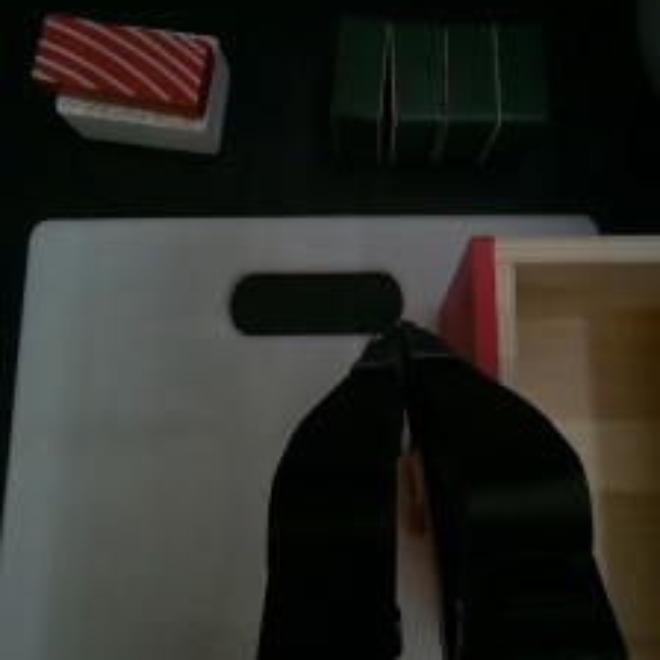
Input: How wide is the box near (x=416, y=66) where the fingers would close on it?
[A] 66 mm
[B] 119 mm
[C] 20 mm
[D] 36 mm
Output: C
